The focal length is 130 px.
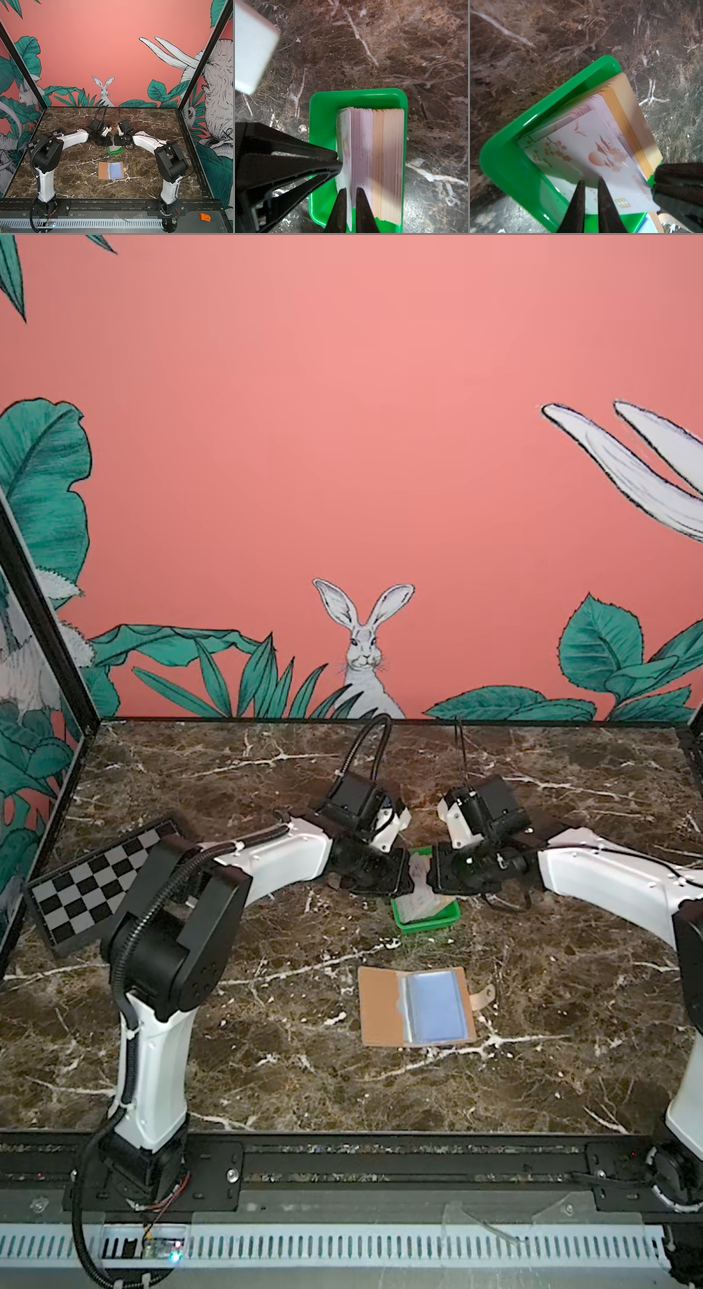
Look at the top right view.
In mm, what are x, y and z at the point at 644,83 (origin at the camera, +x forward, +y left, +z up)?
(166, -75, 40)

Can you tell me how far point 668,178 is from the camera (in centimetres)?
7.9

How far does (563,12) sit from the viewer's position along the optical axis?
110 millimetres

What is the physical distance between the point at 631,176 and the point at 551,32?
11.8 cm

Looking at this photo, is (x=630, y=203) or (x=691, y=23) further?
(x=691, y=23)

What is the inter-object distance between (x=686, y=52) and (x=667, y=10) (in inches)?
2.97

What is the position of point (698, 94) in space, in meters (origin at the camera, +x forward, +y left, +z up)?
(0.244, -0.216, 0.040)

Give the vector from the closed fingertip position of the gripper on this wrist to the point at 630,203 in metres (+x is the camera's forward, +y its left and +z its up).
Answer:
(0.000, -0.030, -0.011)

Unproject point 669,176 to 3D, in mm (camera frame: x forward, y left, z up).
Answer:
(78, -50, -34)

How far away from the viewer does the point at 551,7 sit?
10.5cm

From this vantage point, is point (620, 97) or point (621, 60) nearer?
point (620, 97)

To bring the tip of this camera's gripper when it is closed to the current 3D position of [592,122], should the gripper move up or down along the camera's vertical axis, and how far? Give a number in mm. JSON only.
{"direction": "up", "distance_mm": 45}

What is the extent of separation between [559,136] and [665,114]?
17.4cm

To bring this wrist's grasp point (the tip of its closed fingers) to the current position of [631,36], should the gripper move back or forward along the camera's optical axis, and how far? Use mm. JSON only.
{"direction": "forward", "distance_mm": 54}

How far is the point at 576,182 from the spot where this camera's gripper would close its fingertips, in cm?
1.1

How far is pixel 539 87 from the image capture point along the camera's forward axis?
4.17 inches

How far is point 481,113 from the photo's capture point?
9.0 centimetres

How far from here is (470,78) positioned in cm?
8.5

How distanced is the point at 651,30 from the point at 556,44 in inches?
5.20

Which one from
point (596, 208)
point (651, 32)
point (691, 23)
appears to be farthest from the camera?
point (691, 23)

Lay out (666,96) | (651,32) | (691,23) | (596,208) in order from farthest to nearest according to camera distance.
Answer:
(691,23) → (666,96) → (651,32) → (596,208)

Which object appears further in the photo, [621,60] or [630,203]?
[621,60]

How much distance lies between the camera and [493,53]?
0.090m

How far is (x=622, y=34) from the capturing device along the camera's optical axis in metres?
0.143

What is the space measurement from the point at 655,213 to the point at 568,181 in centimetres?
16.6

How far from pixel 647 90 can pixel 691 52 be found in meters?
0.136

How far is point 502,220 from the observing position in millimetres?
101
